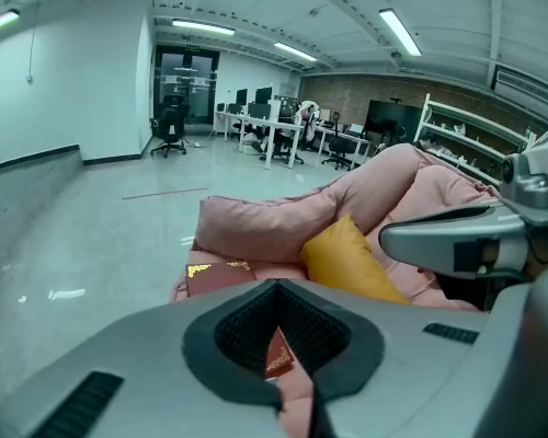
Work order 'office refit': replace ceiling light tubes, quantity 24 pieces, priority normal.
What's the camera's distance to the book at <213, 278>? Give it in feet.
1.2
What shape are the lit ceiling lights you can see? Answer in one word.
Rectangular
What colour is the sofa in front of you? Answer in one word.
Pink
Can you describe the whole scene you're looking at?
I'm looking at a soft couch with a cushion and a dark red item with gold corner decorations on it, with parts of a gripper in the foreground. Behind it is an office area with white desks, monitors and black chairs. There is also a large dark screen and a white shelving unit near a brick wall.
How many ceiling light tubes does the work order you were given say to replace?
The work order says to replace 24 pieces.
